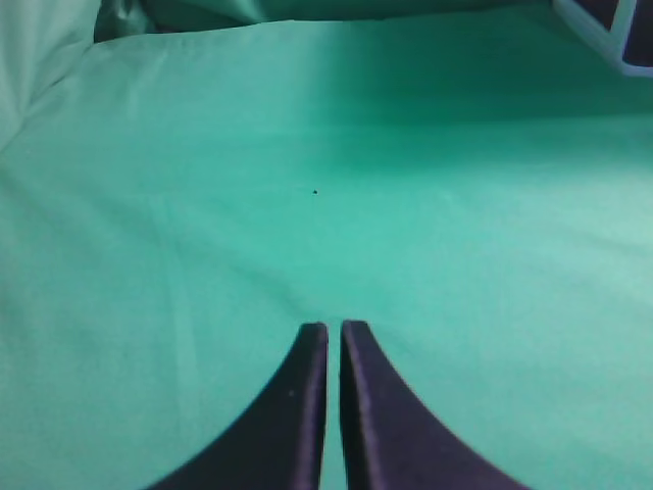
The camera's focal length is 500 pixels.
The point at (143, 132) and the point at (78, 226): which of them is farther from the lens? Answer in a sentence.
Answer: Looking at the point at (143, 132) and the point at (78, 226), the one further back is the point at (143, 132).
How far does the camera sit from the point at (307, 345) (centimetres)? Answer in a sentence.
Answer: The point at (307, 345) has a depth from the camera of 10.2 cm.
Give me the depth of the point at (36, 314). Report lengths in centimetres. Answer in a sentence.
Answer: The estimated depth of the point at (36, 314) from the camera is 30.8 cm.
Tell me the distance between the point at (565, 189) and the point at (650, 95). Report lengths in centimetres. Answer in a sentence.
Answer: distance from the point at (565, 189) to the point at (650, 95) is roughly 16.8 cm
